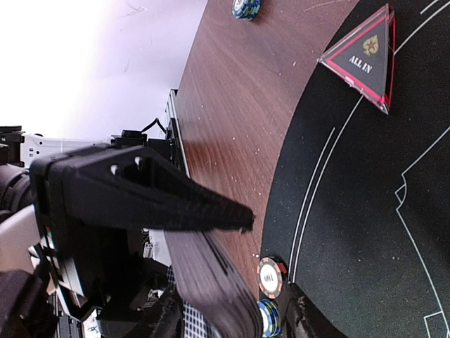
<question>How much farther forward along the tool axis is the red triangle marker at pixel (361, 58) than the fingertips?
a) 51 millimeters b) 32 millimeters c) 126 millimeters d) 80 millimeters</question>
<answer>d</answer>
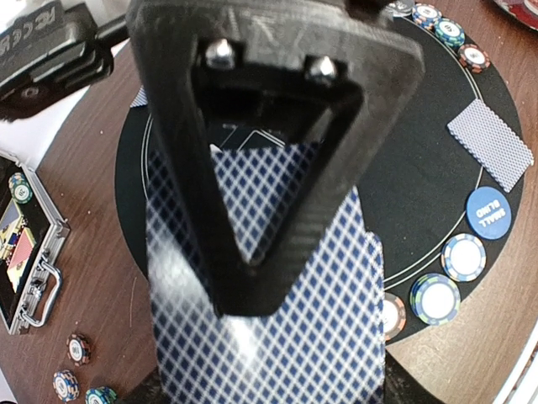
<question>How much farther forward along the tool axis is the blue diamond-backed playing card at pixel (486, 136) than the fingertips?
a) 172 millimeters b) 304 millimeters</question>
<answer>a</answer>
